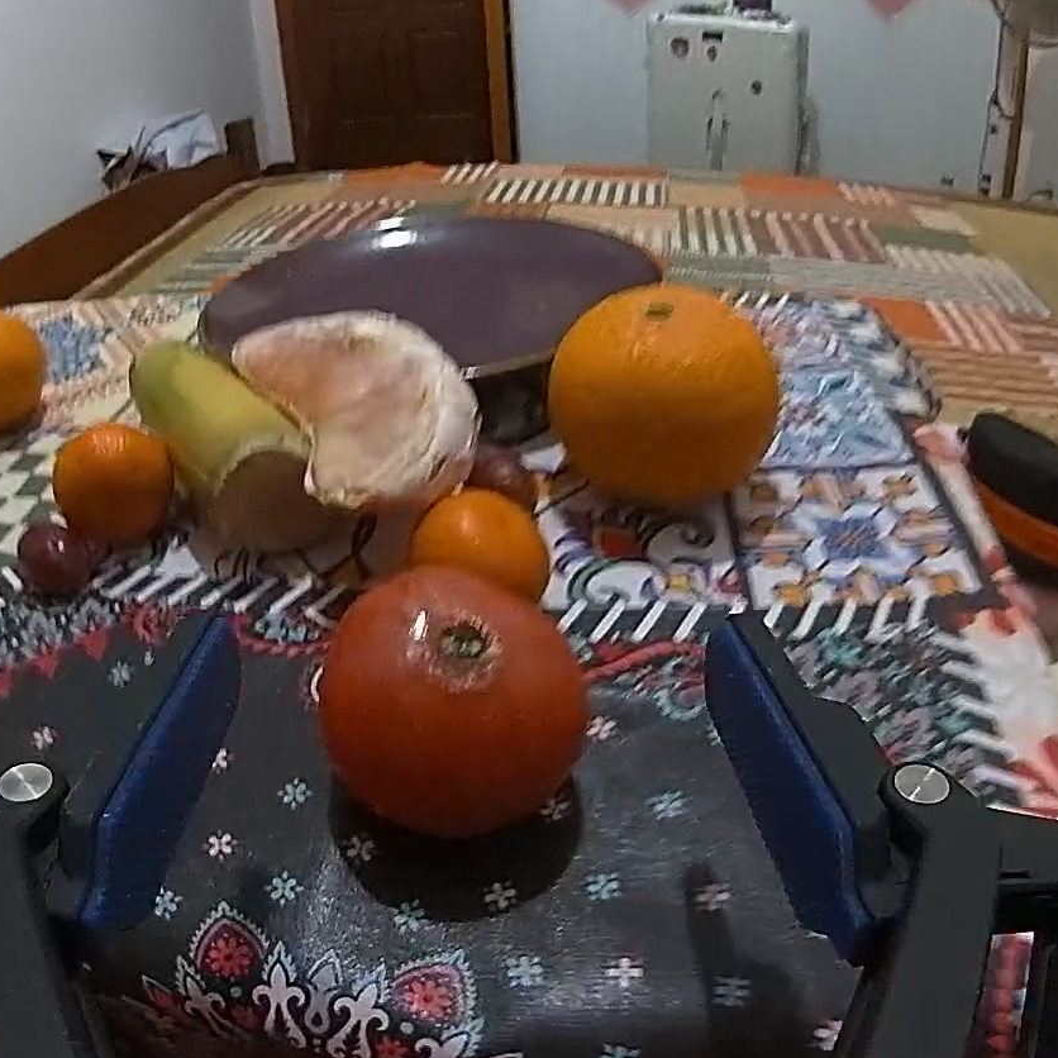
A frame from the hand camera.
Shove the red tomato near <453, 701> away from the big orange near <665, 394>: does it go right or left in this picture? left
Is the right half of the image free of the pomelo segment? yes
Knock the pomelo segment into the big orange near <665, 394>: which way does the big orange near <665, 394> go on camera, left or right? right
